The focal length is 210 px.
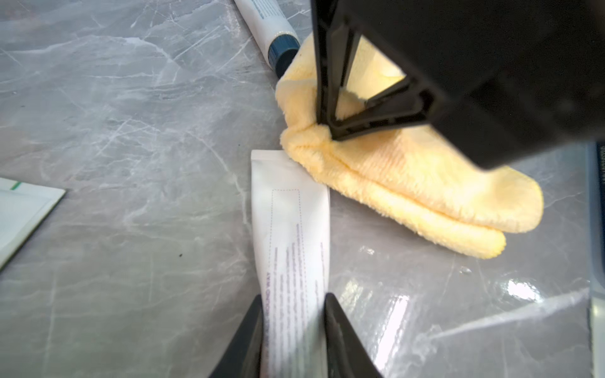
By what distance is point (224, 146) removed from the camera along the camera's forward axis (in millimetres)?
141

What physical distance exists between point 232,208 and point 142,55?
151mm

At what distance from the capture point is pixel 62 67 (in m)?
0.157

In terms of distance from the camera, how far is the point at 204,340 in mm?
94

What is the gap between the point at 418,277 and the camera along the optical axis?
0.383 ft

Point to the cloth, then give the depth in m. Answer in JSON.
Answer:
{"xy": [408, 183], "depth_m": 0.108}

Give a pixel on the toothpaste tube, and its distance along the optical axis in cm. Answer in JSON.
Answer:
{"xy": [292, 229], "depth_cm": 10.9}

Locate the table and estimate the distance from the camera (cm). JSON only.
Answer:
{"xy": [131, 164], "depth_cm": 12.7}

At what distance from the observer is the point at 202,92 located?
16.1cm

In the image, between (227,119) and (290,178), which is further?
(227,119)

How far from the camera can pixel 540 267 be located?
12.7 cm

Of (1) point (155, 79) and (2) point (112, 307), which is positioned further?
(1) point (155, 79)

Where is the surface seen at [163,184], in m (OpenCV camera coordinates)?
(-0.079, -0.001, 0.124)

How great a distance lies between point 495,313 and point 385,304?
6.1 centimetres

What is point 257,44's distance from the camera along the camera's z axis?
0.187 m

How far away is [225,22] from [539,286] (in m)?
0.304

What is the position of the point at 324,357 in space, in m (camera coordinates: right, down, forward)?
(0.011, 0.064, 0.084)

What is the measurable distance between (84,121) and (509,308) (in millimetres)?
275

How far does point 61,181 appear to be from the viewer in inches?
4.66

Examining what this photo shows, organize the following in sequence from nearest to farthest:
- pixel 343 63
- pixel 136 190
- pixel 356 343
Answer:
pixel 356 343 < pixel 343 63 < pixel 136 190
